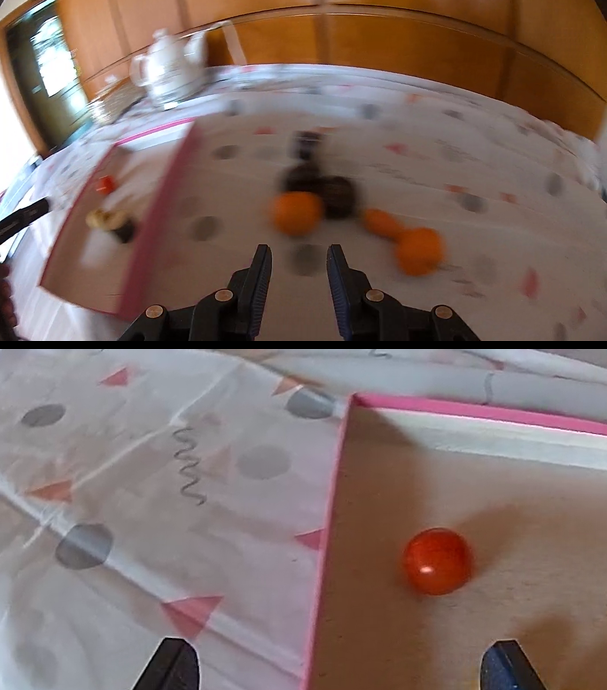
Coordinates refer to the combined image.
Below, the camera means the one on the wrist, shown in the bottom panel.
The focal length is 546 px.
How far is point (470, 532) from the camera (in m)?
0.264
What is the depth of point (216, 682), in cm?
19.6
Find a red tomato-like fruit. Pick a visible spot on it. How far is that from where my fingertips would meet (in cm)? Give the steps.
Where the fingertips would meet: at (336, 644), depth ≈ 13.1 cm
Red tomato-like fruit: at (436, 560), depth ≈ 22.0 cm
Forward = object depth - fingertip depth = 22.0 - 13.1 = 8.9 cm
Right of the fingertips ≈ 4.1 cm
Down from the fingertips ≈ -1.1 cm
Distance = √(forward² + right² + down²) = √(8.9² + 4.1² + (-1.1)²) = 9.9 cm
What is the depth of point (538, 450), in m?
0.309
